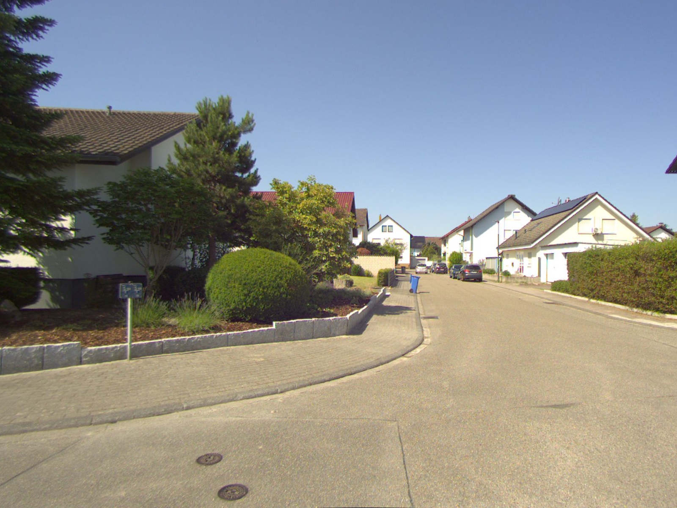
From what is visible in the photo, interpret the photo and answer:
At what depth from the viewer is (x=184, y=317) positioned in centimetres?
775

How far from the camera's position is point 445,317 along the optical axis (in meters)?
11.7

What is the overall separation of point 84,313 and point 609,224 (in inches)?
1551

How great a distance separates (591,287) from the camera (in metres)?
16.9

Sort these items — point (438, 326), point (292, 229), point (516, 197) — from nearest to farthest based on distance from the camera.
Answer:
point (438, 326), point (292, 229), point (516, 197)

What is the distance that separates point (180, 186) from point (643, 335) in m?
10.8

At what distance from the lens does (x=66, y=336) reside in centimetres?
659

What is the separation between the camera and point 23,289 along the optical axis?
8474 mm

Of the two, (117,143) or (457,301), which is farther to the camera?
(457,301)

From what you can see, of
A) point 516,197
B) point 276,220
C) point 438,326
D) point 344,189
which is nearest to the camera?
point 438,326

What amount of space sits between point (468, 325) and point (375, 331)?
8.91 feet

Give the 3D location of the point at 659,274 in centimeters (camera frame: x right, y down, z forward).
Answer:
(969, 60, 1190)

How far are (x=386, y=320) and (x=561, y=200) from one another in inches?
1519

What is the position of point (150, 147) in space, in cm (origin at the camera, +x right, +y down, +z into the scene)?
(-627, -343, 1450)

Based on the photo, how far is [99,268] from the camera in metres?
12.6

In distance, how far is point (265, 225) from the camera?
38.6 ft

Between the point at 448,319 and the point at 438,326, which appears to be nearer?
the point at 438,326

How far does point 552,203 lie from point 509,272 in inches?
418

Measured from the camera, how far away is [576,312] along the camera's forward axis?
12.9 m

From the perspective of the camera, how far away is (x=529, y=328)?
31.0 feet

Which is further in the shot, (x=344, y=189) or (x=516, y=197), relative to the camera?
(x=516, y=197)

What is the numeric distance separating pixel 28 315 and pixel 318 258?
6612mm

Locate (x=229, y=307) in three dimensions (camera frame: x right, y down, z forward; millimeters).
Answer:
(-2122, 1010, 8330)
